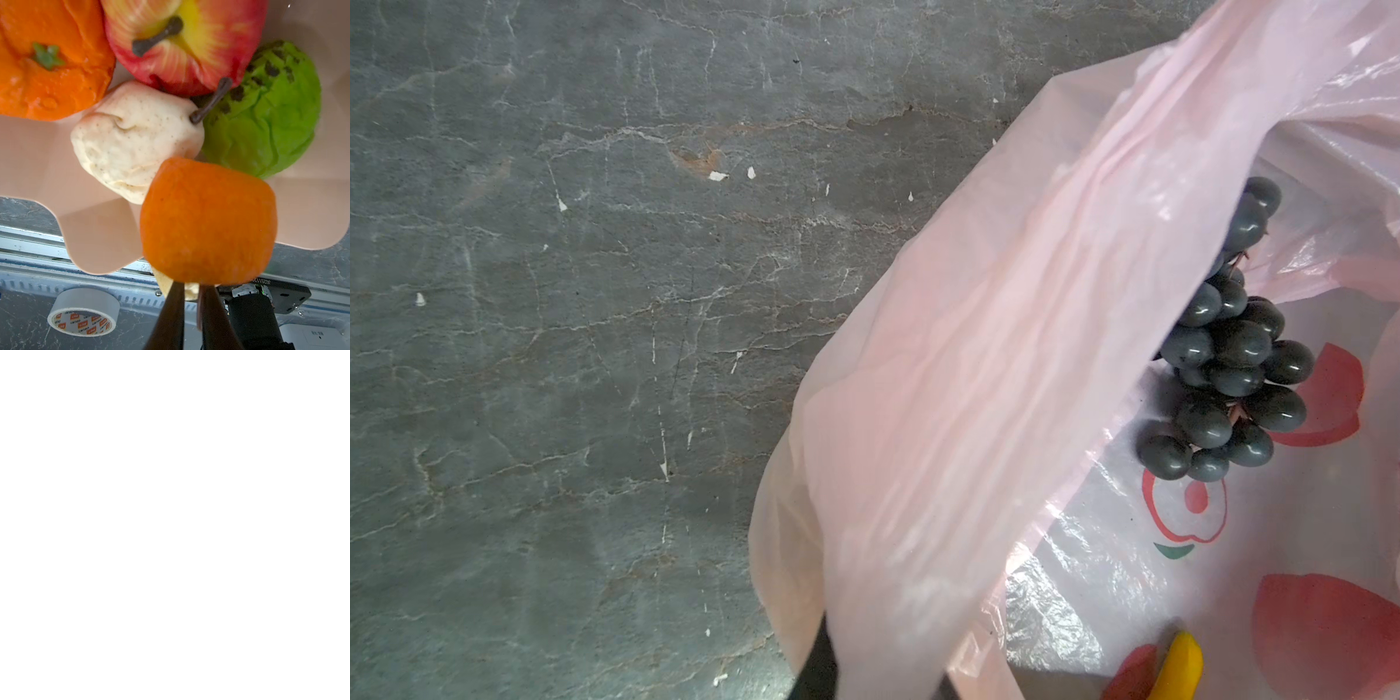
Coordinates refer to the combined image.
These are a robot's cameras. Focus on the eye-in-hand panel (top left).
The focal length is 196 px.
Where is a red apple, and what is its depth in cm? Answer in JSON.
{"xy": [186, 40], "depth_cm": 7.1}
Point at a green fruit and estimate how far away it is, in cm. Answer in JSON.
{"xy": [268, 115], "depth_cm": 9.0}
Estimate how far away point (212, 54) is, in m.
0.072
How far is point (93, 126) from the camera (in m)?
0.093
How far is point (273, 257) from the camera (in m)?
0.266
